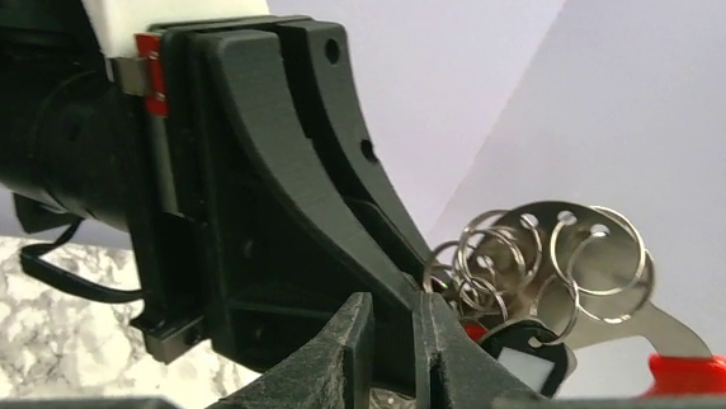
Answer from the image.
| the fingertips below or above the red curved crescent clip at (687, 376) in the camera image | above |
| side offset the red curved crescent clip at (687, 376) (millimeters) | 78 to the right |
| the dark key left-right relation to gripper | right |
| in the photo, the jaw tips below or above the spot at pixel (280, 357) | above |
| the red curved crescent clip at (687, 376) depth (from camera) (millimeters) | 145 |
